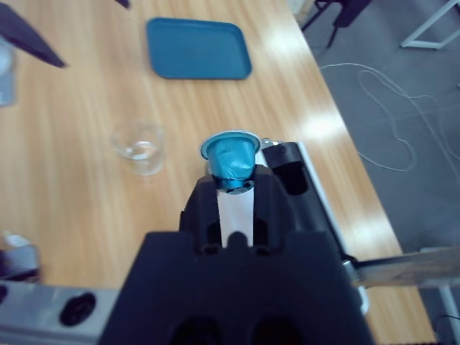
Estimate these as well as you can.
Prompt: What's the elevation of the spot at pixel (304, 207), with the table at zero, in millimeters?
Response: ~215 mm

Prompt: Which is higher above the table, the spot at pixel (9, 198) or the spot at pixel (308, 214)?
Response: The spot at pixel (308, 214)

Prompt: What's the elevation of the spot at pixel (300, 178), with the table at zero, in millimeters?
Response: ~210 mm

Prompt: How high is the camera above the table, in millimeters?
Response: ~408 mm

